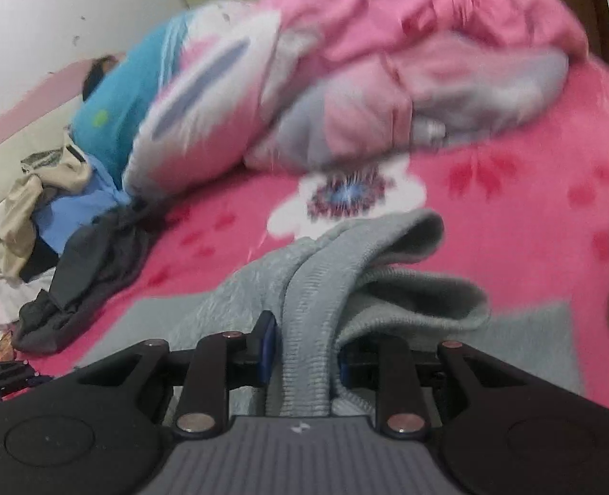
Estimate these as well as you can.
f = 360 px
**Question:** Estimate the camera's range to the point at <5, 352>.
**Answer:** ~51.3 centimeters

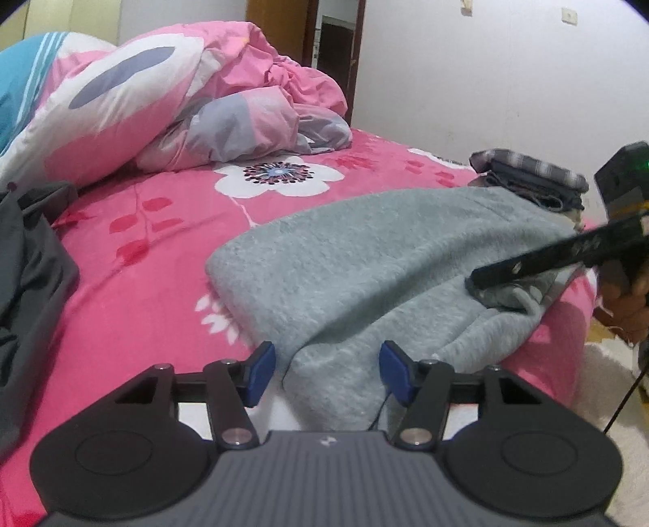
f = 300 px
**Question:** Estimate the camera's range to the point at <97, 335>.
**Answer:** ~18.4 centimeters

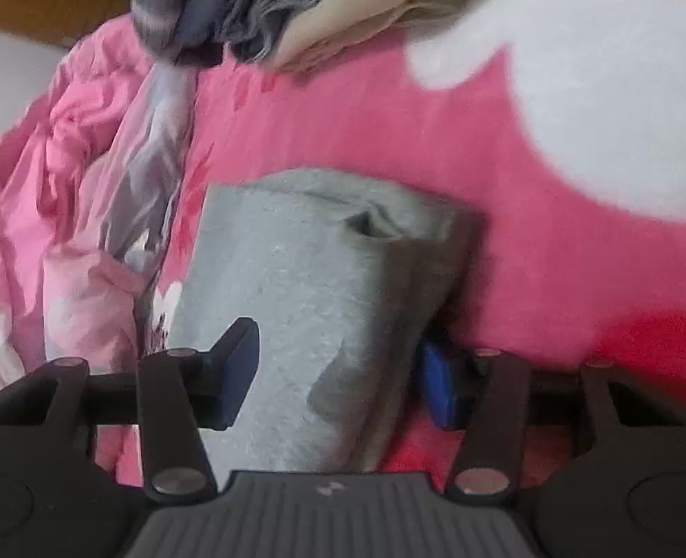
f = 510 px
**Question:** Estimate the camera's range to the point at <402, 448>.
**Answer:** ~14.6 centimeters

